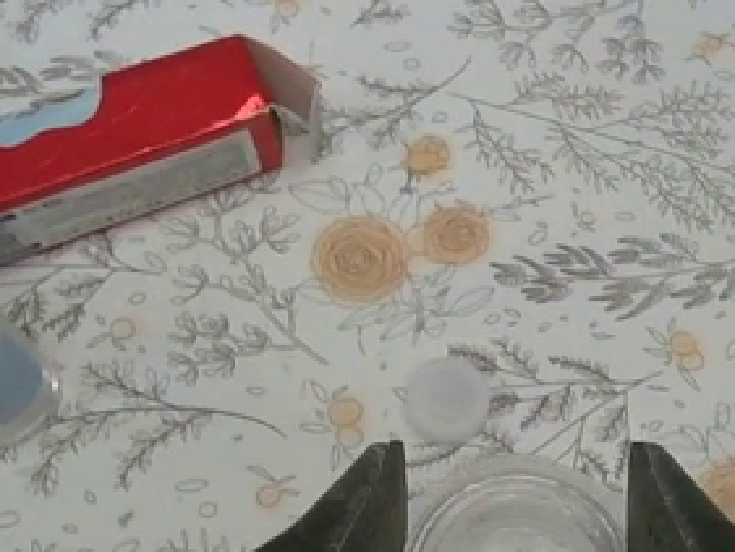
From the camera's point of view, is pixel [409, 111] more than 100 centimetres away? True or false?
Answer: false
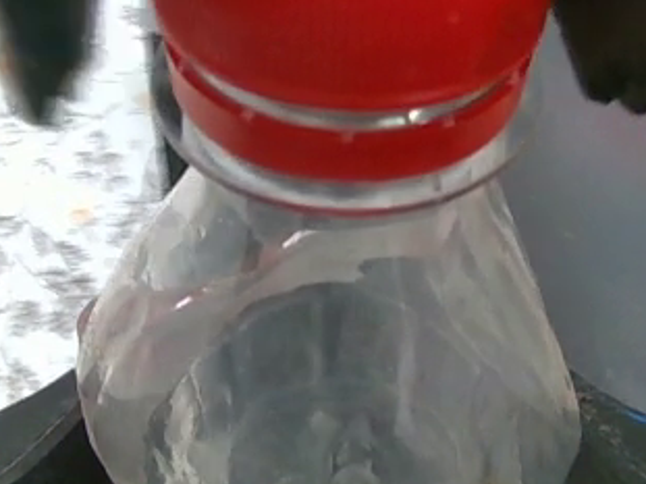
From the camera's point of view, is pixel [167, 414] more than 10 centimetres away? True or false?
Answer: false
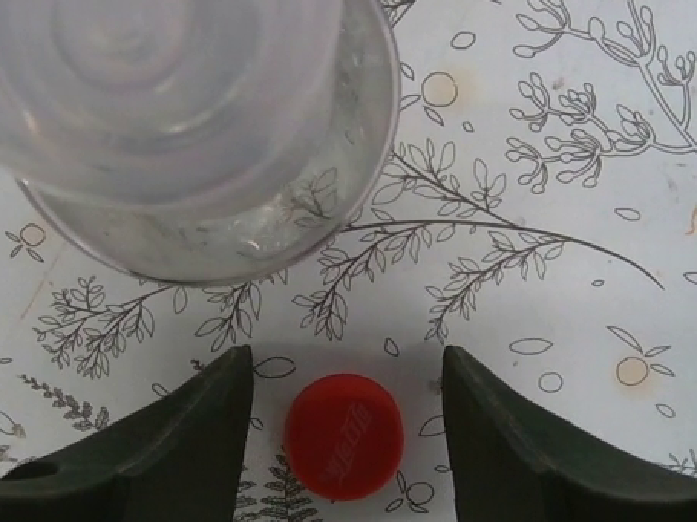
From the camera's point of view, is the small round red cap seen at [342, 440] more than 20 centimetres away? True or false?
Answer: false
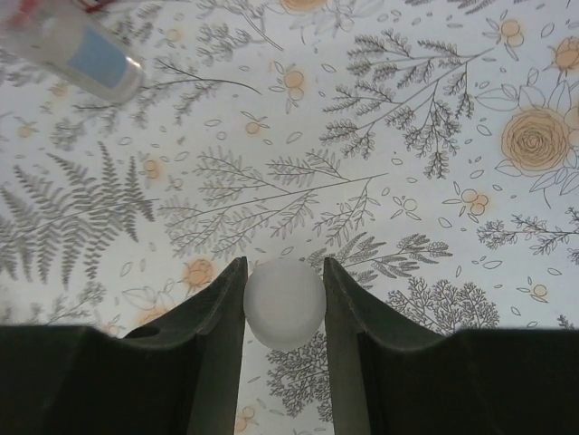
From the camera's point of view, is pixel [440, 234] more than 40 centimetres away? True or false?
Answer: false
